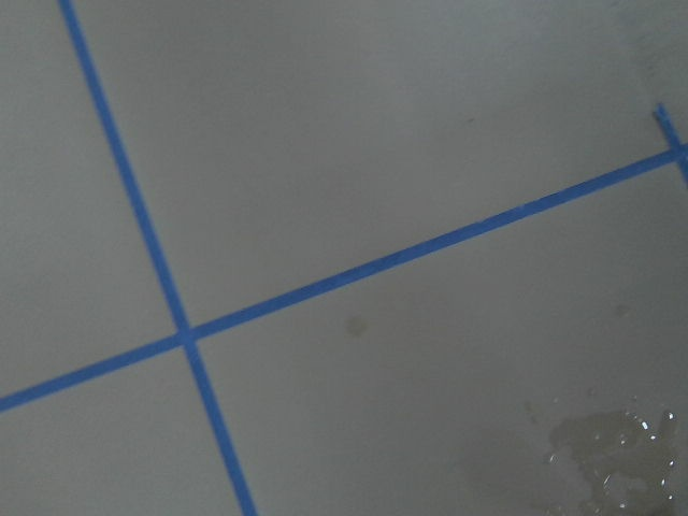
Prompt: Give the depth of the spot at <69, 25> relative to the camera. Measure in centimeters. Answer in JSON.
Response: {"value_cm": 38.2}

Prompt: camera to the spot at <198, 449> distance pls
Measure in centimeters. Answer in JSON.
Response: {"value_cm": 35.6}

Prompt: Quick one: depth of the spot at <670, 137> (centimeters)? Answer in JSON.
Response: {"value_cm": 38.8}

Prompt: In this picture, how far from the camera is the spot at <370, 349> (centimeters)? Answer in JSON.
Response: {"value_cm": 36.6}

